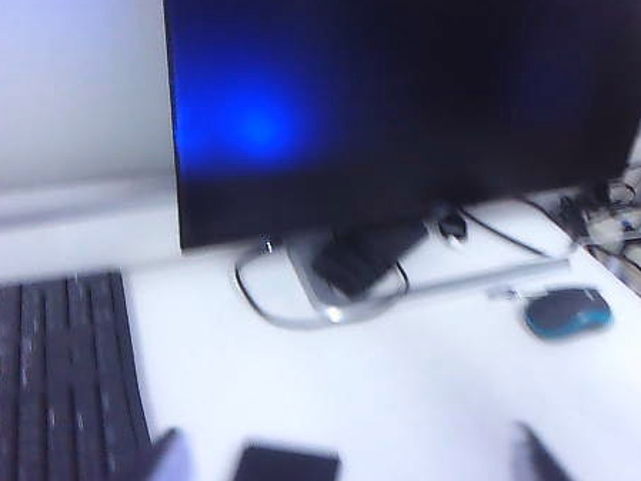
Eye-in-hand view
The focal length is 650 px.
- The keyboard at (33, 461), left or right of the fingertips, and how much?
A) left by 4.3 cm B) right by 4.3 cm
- A)
